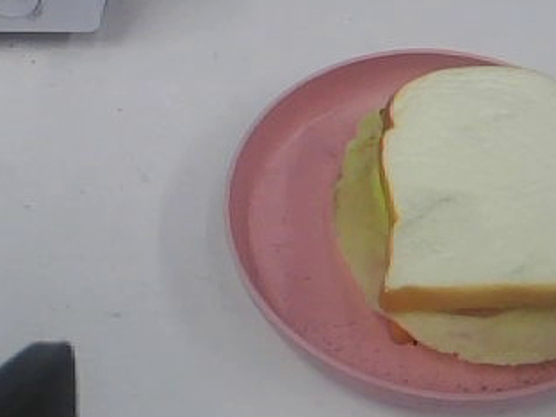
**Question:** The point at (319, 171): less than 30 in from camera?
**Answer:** Yes

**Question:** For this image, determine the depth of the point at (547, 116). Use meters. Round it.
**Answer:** 0.43 m

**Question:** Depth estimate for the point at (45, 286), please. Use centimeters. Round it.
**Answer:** 43 cm

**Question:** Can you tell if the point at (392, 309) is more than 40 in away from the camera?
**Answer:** No

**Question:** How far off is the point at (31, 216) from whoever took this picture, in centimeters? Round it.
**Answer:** 46 cm

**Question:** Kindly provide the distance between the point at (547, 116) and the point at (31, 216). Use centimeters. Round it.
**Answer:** 26 cm

